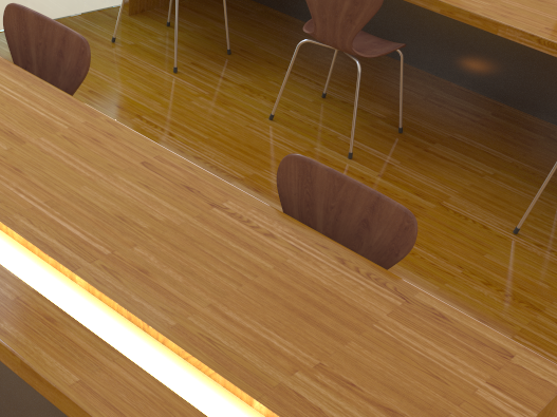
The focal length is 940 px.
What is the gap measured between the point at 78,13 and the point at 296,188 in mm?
2759

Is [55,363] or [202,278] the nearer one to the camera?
[55,363]

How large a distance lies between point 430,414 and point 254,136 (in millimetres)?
2263

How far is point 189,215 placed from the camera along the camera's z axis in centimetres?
210

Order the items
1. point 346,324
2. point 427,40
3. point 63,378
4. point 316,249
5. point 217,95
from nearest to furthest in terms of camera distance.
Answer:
point 63,378
point 346,324
point 316,249
point 217,95
point 427,40

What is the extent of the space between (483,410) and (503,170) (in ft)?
7.42

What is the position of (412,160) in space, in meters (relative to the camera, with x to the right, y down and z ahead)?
(0.53, -0.19, 3.79)

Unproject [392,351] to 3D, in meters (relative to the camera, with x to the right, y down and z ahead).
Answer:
(0.22, 0.27, 1.79)

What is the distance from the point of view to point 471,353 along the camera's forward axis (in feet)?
5.97

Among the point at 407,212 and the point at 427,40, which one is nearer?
the point at 407,212

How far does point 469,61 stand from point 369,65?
0.46m

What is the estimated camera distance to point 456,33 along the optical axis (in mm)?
4423

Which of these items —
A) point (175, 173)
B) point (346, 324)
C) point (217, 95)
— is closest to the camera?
point (346, 324)

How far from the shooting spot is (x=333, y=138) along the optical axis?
3865 mm

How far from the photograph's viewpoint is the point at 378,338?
5.96ft

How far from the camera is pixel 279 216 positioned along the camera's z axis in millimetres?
2146

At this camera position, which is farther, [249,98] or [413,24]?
[413,24]

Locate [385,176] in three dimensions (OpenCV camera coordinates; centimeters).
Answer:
(41, -12, 365)

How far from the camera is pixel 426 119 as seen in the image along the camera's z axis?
4.13 meters

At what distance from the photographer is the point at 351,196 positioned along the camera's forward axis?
7.09 feet

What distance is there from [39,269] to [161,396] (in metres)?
0.46

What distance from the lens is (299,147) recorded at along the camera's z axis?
3762 millimetres

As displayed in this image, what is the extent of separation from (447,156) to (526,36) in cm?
62
